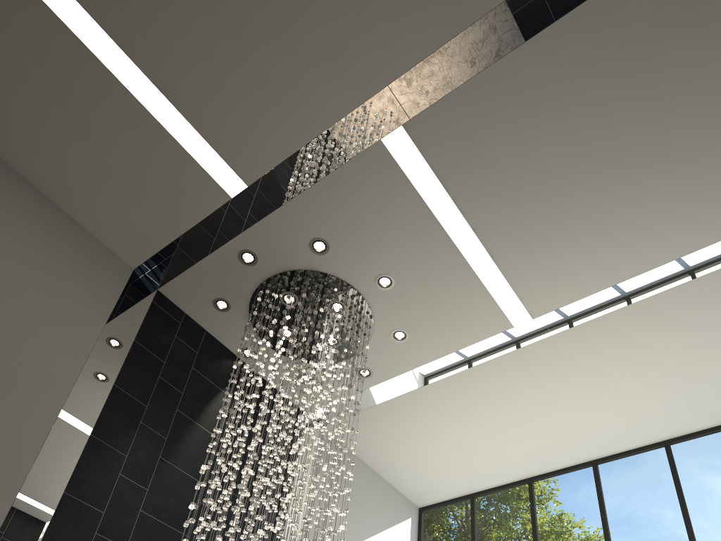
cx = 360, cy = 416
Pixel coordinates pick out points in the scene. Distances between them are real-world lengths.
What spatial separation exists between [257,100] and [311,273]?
1.63 m

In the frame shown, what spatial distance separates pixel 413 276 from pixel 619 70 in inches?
89.6

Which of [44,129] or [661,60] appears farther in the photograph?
[44,129]

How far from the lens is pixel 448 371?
6724 mm

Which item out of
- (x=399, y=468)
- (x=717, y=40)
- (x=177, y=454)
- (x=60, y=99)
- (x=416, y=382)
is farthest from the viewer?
(x=399, y=468)

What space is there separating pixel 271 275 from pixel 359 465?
317 centimetres

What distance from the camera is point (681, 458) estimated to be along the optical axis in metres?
7.07

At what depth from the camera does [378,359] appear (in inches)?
263

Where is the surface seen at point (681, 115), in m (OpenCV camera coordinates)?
(2.32, -2.18, 4.39)

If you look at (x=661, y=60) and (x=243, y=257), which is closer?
(x=661, y=60)

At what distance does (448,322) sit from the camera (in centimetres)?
617

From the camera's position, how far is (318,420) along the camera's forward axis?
7.66 meters

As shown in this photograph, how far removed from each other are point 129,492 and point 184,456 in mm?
722

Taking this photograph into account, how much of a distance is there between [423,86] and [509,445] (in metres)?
4.51

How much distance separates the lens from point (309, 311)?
5.67m

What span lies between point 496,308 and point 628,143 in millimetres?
1833

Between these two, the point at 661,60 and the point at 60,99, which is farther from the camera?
the point at 60,99

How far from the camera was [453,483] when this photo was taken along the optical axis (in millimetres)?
8490

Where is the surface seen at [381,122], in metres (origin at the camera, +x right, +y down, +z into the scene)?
(0.16, -2.24, 4.63)

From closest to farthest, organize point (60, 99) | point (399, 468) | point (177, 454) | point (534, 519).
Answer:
point (60, 99) < point (177, 454) < point (534, 519) < point (399, 468)

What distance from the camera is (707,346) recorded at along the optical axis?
6079mm

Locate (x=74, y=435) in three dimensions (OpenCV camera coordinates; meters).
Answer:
(-2.32, 0.16, 4.93)

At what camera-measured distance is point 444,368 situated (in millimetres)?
6693
